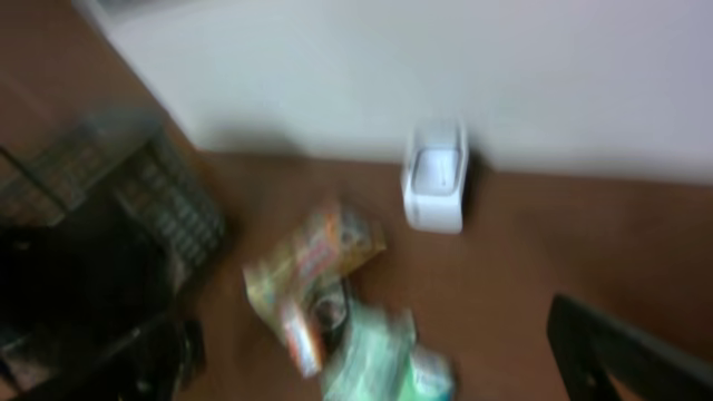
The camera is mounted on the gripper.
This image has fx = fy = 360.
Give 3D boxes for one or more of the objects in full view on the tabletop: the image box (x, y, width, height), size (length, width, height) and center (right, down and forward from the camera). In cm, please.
- white plastic container: [402, 123, 67, 111], [15.2, 9.1, 7.9], [12.9, -3.6, 56.6] cm

